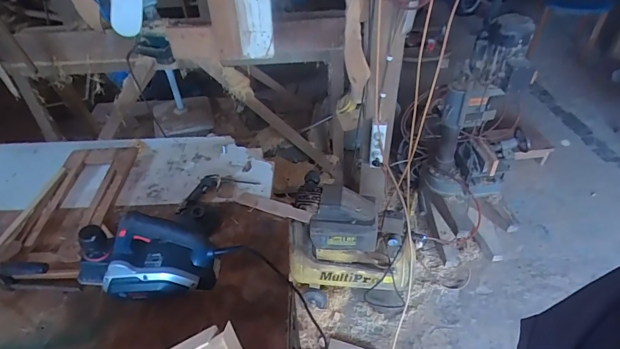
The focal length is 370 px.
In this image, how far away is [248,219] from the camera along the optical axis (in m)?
0.868

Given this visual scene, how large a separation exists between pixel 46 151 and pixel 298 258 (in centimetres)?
90.0

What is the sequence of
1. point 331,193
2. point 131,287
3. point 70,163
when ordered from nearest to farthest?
point 131,287
point 70,163
point 331,193

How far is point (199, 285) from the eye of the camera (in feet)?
2.322

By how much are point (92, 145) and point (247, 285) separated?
2.245 feet

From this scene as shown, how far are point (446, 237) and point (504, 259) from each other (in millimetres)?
264

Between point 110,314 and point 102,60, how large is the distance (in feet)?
4.212

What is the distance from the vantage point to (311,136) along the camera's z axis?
201.3 centimetres

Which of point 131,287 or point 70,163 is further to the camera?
point 70,163

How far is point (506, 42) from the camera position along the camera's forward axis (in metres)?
1.191

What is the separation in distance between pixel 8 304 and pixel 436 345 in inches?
53.33

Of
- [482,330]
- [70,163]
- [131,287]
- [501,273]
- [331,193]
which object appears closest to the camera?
[131,287]

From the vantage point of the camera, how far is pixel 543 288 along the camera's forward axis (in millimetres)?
1567

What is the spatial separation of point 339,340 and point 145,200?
943mm

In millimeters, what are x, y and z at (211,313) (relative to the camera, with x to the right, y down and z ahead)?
(-186, 261, 702)

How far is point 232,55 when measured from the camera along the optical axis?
113.0 cm

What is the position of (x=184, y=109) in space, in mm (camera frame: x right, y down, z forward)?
(-818, -421, 2423)

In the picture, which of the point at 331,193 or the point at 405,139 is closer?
the point at 331,193

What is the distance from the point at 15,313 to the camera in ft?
2.336

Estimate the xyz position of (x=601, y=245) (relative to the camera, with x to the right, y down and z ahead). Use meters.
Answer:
(1.358, 0.329, 1.730)

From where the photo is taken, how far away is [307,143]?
179.5 cm

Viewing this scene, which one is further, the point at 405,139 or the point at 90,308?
the point at 405,139

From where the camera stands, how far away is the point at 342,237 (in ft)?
4.421
